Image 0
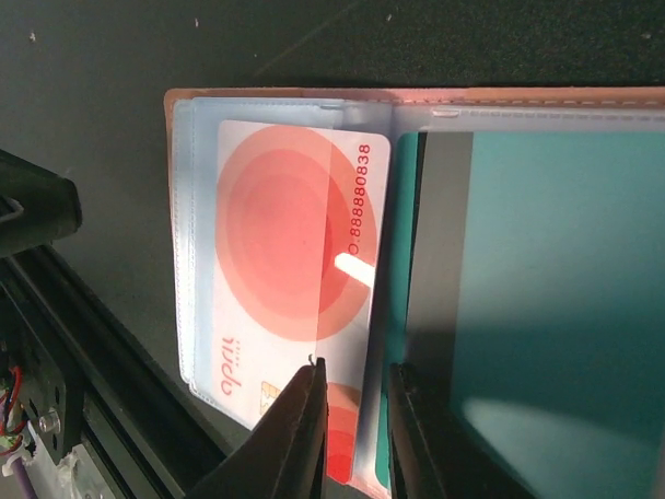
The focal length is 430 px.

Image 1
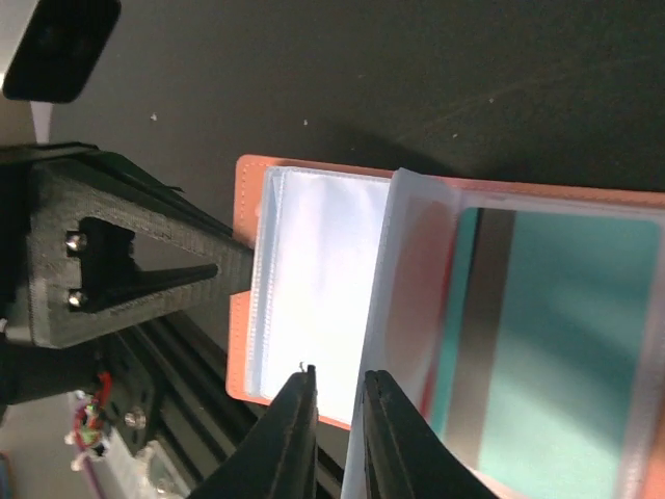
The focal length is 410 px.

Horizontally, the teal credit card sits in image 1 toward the right.
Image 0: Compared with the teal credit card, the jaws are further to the left in the image.
